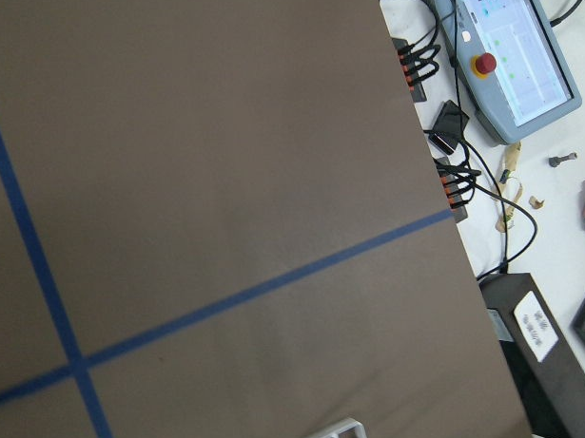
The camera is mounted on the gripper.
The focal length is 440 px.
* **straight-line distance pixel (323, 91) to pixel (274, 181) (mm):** 113
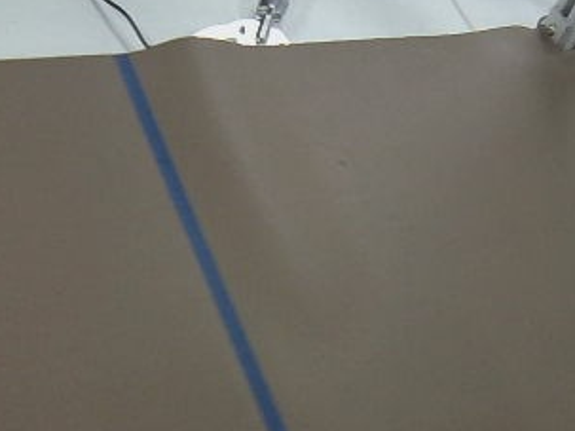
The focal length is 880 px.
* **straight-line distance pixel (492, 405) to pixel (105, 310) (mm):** 229
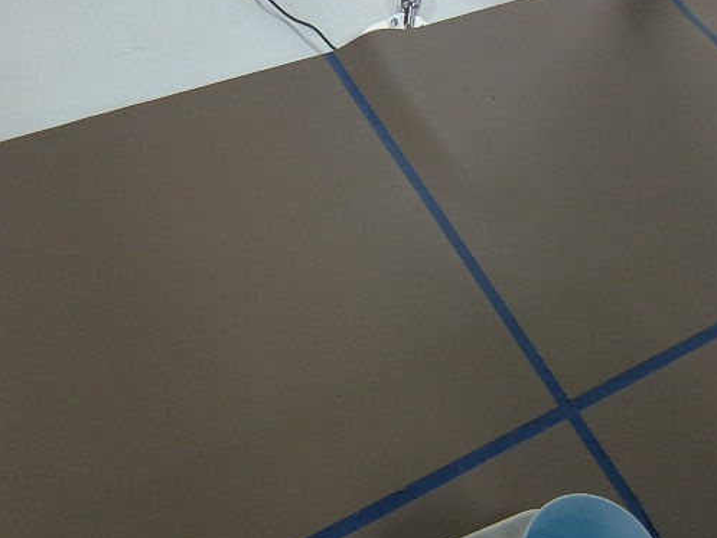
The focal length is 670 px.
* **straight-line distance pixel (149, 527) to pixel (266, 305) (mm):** 167
